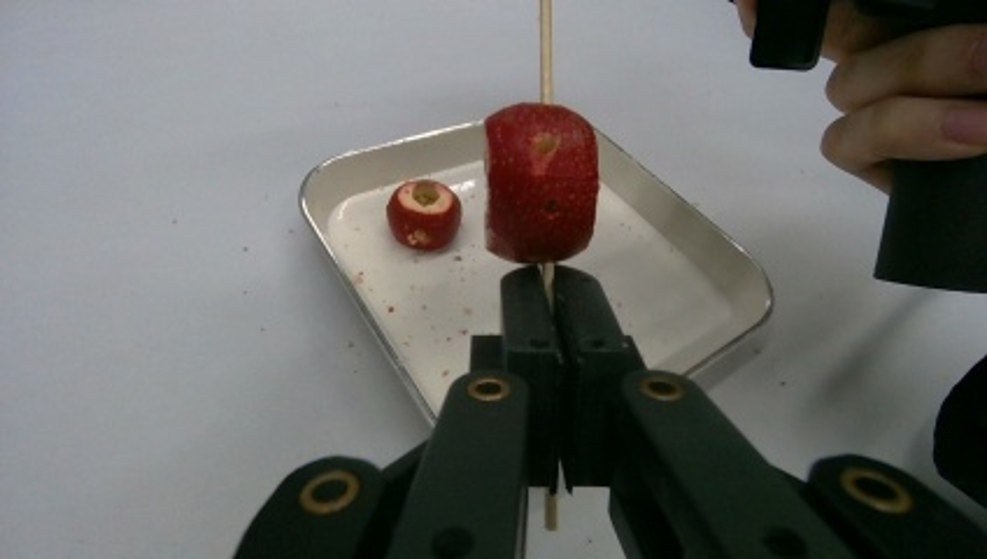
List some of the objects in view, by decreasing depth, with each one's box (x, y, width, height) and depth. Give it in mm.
- metal tray: [300, 123, 473, 296]; 210 mm
- red fruit: [386, 179, 75, 73]; 192 mm

